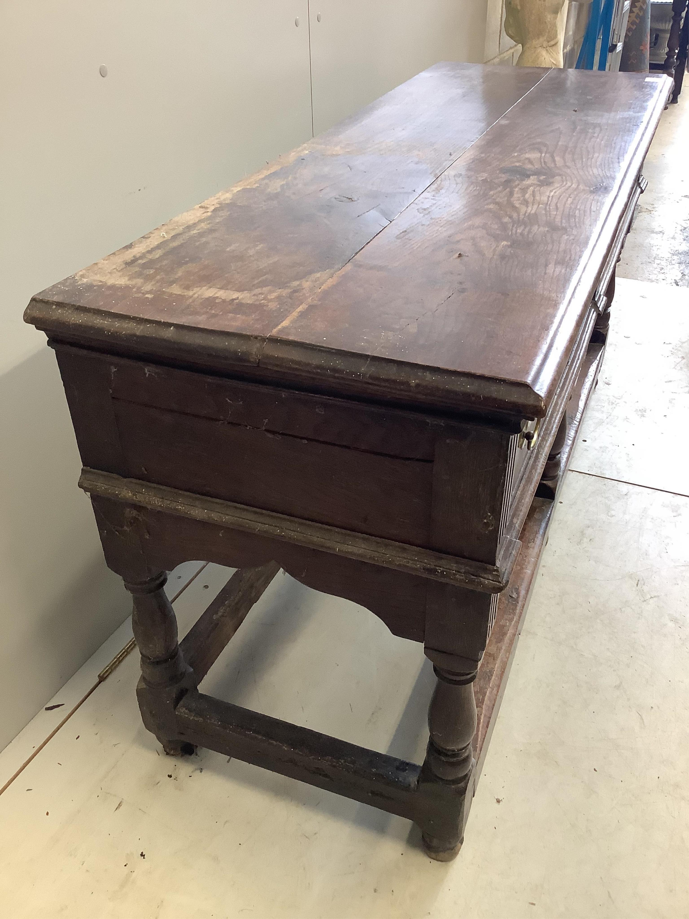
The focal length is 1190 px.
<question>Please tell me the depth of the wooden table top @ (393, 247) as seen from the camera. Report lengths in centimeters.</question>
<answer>138.4 cm</answer>
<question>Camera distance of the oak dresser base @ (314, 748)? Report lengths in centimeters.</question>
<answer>152.0 cm</answer>
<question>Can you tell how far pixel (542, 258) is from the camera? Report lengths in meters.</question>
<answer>1.347 m</answer>
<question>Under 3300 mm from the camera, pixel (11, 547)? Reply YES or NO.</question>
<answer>YES</answer>
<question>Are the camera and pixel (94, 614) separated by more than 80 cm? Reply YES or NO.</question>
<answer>YES</answer>
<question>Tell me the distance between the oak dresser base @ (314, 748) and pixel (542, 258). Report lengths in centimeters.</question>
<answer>67.5 cm</answer>
